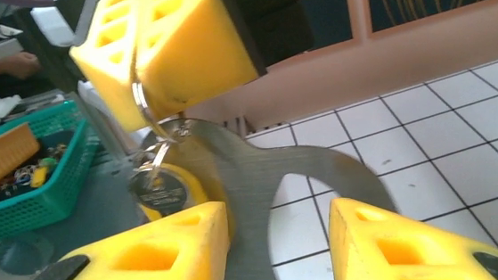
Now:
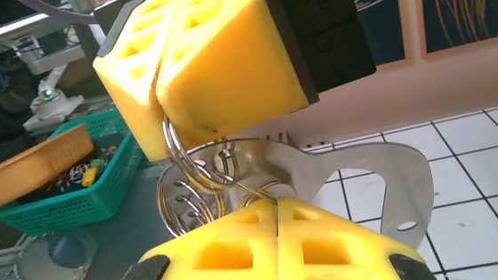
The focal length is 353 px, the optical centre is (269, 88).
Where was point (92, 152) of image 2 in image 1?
[38, 153]
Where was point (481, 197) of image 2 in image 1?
[427, 160]
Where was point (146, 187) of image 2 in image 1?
[102, 183]
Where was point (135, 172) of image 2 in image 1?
[89, 169]
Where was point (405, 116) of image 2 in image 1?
[356, 93]
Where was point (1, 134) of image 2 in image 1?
out of view
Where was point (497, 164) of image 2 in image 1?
[439, 129]
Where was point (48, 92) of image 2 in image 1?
out of view
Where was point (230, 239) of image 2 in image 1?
on the gripper
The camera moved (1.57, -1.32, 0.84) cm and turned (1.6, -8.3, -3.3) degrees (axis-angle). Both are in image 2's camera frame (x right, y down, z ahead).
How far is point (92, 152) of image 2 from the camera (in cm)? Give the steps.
Same point in image 1: (38, 153)
Lens distortion: small
Without the rotation = (38, 153) rotated by (-1.6, 8.3, 3.3) degrees = (101, 147)
Disparity in x = 101 - 92 = 9 px, too small to triangulate
Depth by eye ≈ 79.7 cm
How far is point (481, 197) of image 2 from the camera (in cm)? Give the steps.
Same point in image 1: (427, 160)
Lens distortion: small
Without the rotation = (427, 160) rotated by (-1.6, 8.3, 3.3) degrees = (489, 188)
Disparity in y = 188 - 197 = -9 px, too small to triangulate
Depth by eye ≈ 52.3 cm
